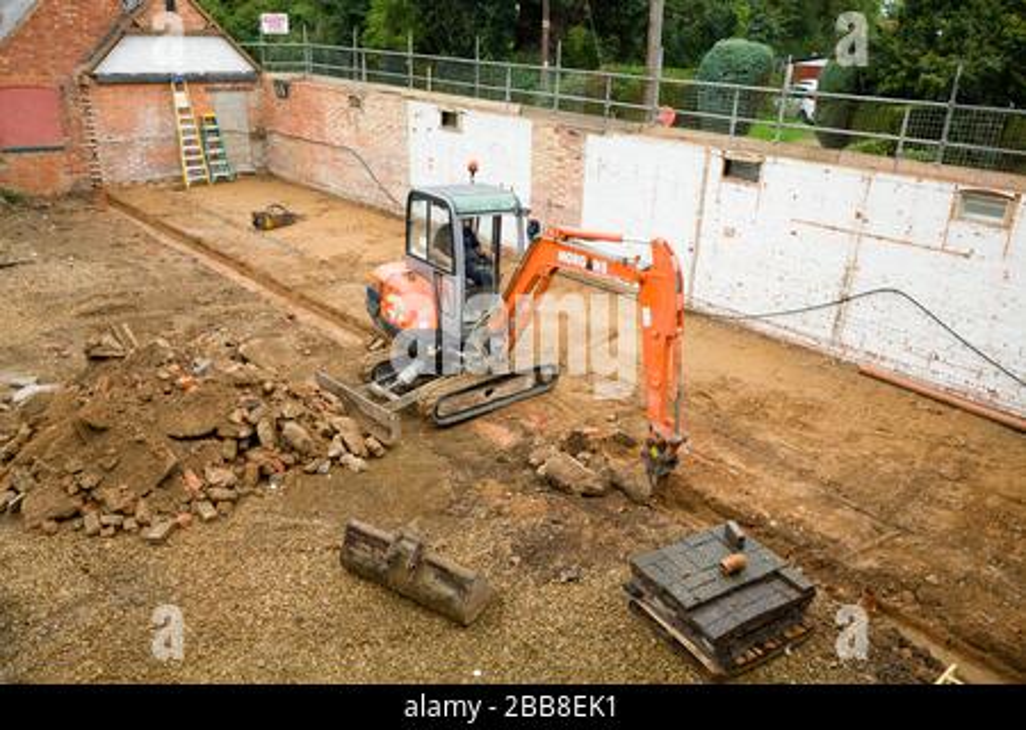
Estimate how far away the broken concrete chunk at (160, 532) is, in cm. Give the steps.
Endpoints: (148, 542), (172, 518)
True size ≈ 30.7 cm
Apparent size = sqrt((172 - 148)^2 + (542 - 518)^2) = 34 px
Focal length ≈ 800 px
Depth = focal length * true size / apparent size = 800 * 30.7 / 34 = 722.4 cm
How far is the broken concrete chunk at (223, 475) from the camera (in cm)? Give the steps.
Endpoints: (204, 477), (237, 477)
True size ≈ 32.9 cm
Apparent size = 237 - 204 = 33 px
Depth = focal length * true size / apparent size = 800 * 32.9 / 33 = 797.6 cm
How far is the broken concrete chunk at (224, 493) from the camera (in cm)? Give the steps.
Endpoints: (207, 494), (238, 494)
True size ≈ 29.8 cm
Apparent size = 238 - 207 = 31 px
Depth = focal length * true size / apparent size = 800 * 29.8 / 31 = 769.0 cm
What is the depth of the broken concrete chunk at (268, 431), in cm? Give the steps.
Endpoints: (266, 416), (270, 449)
True size ≈ 35.0 cm
Apparent size = sqrt((270 - 266)^2 + (449 - 416)^2) = 33 px
Depth = focal length * true size / apparent size = 800 * 35.0 / 33 = 848.5 cm
